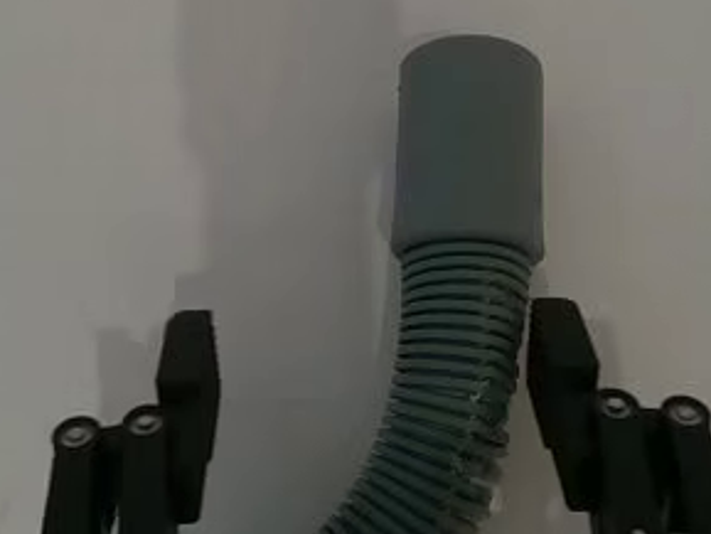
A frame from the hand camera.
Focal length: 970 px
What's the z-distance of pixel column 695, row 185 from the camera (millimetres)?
204 millimetres

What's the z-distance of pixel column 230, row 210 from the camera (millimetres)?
199 millimetres

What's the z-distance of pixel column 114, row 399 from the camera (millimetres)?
195 millimetres

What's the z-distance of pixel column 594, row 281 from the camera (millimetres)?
200 millimetres

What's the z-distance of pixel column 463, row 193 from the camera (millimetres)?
167 millimetres

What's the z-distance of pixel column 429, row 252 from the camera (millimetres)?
168 millimetres

